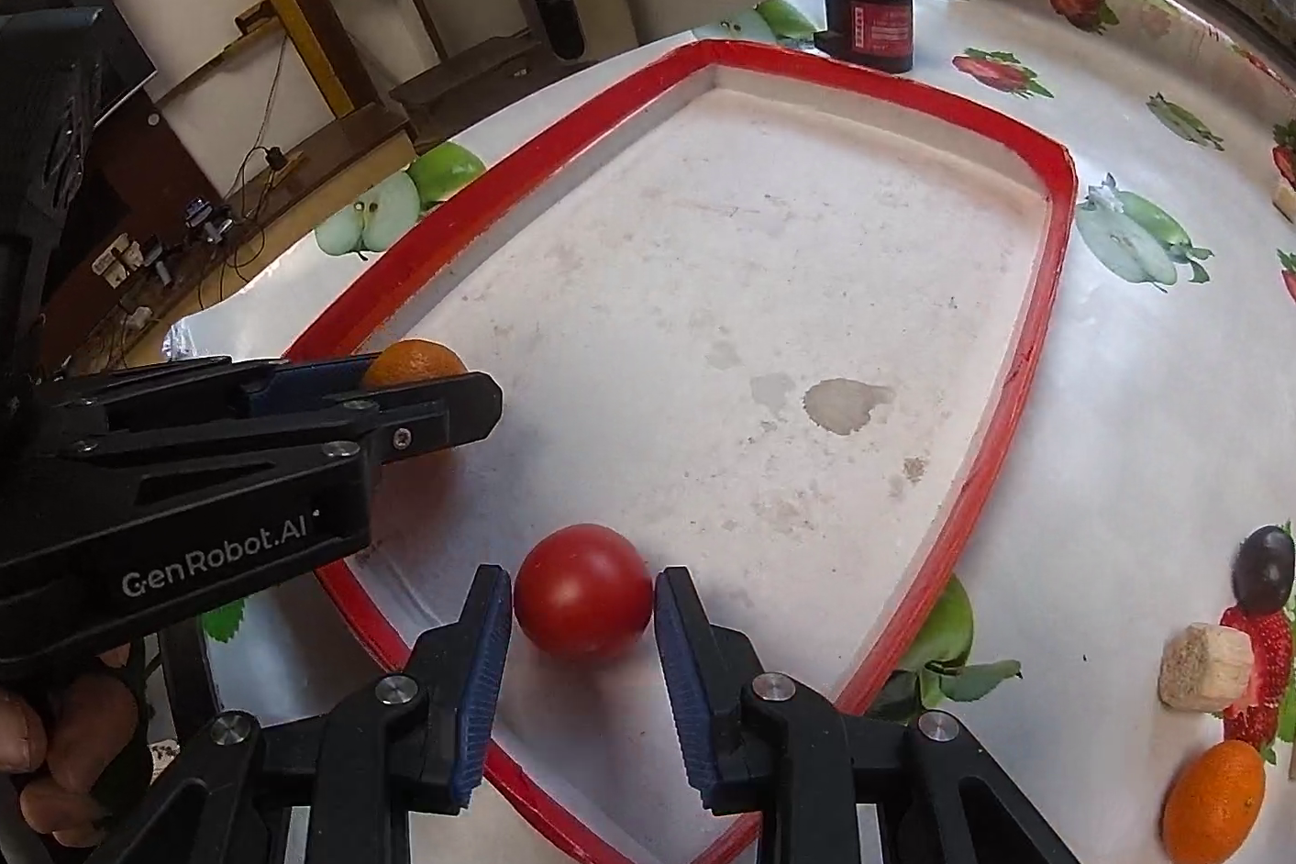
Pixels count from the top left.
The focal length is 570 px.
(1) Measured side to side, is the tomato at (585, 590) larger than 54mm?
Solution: no
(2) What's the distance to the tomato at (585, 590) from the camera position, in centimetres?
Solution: about 11.2cm
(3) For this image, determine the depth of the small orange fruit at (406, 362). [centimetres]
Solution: about 15.7cm
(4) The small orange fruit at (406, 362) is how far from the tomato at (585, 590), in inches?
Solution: about 3.4in
